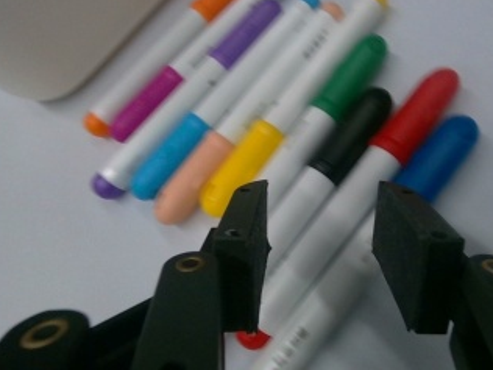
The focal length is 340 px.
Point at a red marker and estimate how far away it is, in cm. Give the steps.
Pixel: (414, 119)
Endpoints: (242, 343), (450, 71)
Apparent size = sqrt((450 - 242)**2 + (343 - 71)**2) = 342 px
Actual size ~ 14.0 cm
Distance = focal length * actual size / apparent size = 340 * 14.0 / 342 = 13.9 cm
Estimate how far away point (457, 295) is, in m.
0.07
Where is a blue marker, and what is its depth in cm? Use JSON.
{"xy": [440, 152], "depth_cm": 13.2}
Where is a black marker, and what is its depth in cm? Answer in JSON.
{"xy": [353, 136], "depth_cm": 14.3}
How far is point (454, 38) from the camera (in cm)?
16.3
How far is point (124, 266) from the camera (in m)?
0.16
